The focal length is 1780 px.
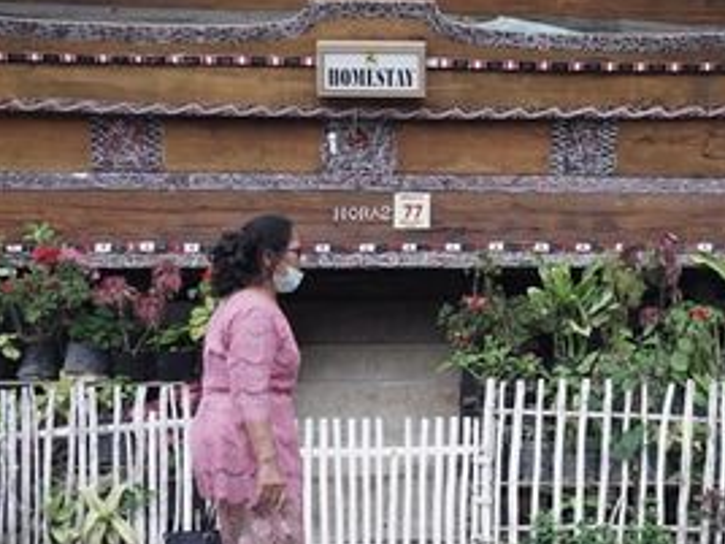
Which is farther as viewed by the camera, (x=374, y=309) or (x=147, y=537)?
(x=374, y=309)

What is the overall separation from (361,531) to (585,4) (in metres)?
4.06

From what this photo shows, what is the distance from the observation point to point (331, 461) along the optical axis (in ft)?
28.7

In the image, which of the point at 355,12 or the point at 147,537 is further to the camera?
the point at 355,12

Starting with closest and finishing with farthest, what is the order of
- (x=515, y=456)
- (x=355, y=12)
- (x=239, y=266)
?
(x=239, y=266) → (x=515, y=456) → (x=355, y=12)

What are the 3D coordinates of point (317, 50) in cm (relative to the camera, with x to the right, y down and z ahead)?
(-26, -130, 1044)

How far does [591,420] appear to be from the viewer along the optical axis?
872 centimetres

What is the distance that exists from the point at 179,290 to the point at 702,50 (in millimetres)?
3418

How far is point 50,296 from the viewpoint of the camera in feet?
32.4

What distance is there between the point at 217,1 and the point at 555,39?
7.10ft

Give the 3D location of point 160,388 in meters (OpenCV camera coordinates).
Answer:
(-1.00, 0.58, 9.15)

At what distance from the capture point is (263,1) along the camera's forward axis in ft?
36.5

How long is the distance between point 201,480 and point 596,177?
485 cm

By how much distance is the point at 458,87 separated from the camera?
1051 cm

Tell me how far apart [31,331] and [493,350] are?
8.56 feet

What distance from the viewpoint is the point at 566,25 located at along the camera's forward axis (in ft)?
36.5

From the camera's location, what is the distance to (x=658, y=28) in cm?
1110

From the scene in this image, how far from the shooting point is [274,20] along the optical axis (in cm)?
1080

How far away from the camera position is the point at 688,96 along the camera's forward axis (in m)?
10.5

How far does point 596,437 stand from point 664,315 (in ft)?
3.23

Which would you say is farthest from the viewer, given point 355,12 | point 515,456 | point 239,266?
point 355,12

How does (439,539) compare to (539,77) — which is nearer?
(439,539)

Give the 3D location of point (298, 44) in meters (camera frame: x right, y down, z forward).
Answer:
(-0.37, -1.34, 10.52)
